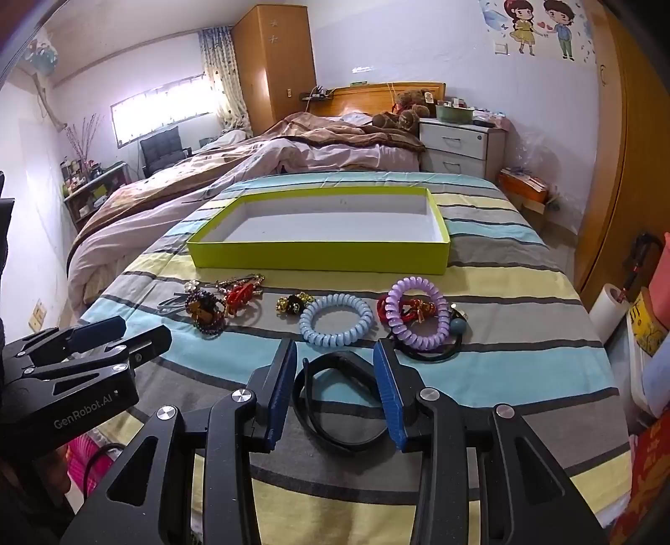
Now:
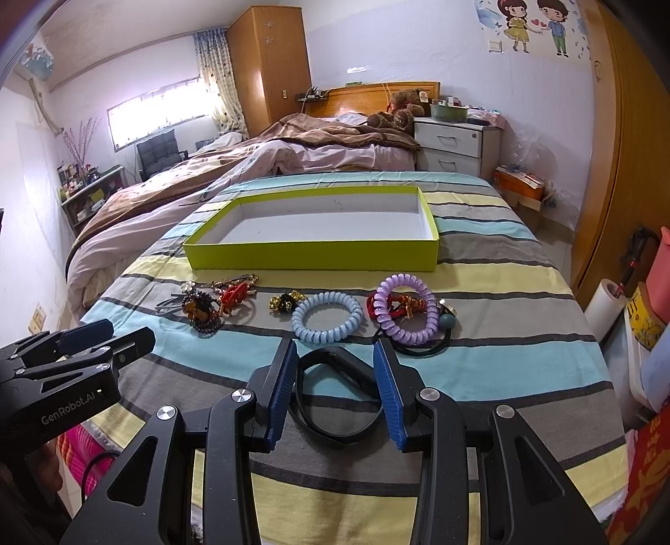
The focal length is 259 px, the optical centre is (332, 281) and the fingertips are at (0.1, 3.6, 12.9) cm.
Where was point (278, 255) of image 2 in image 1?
[285, 255]
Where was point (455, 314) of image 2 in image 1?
[466, 318]
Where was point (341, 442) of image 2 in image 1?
[351, 450]
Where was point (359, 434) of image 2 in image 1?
[370, 443]
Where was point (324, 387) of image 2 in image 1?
[334, 393]
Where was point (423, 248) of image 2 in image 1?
[434, 251]
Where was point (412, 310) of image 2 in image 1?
[423, 314]
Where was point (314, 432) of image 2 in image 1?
[323, 439]
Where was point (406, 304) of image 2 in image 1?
[418, 308]
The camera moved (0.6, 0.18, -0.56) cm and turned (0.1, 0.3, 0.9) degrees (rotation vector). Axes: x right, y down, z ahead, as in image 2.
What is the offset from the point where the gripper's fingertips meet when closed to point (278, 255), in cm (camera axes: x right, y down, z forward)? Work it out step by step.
Same point in image 1: (285, 255)
Lens distortion: small
Without the rotation = (285, 255) rotated by (-0.1, -0.3, -0.9) degrees = (283, 256)
Shift in x = 283 - 278 = 5 px, too small to triangulate
Depth: about 24.9 cm
Right of the camera = (x - centre x) * depth / focal length = (278 - 332) * 24.9 / 259 = -5.2 cm
Down from the camera = (y - centre y) * depth / focal length = (255 - 281) * 24.9 / 259 = -2.5 cm
Offset = (right, down, depth) - fingertips = (-5.2, -2.5, 24.9) - (0.1, 3.6, 12.9) = (-5.3, -6.1, 12.0) cm
Between the fingers? no
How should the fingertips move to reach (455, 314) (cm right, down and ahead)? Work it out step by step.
Same point in image 1: (466, 318)
Lens distortion: too large to triangulate
Depth: about 17.7 cm
Right of the camera: about 9.2 cm
Down from the camera: about 2.4 cm
Offset = (right, down, depth) - fingertips = (9.2, 2.4, 17.7) - (0.1, 3.6, 12.9) = (9.1, -1.2, 4.8) cm
Between the fingers? no
